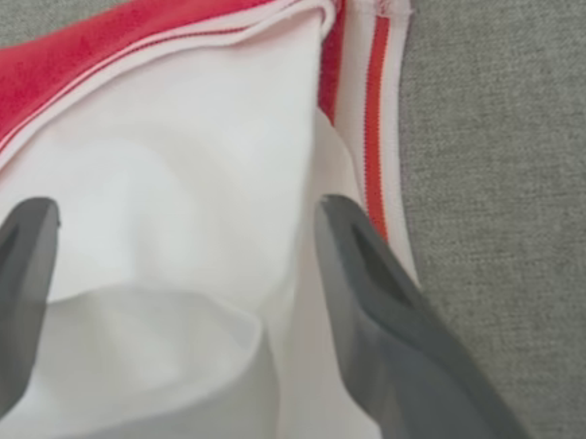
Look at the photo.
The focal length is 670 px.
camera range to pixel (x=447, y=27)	15.5 centimeters
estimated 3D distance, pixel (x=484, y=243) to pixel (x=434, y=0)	6.1 centimeters
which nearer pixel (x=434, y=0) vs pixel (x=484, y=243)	pixel (x=484, y=243)
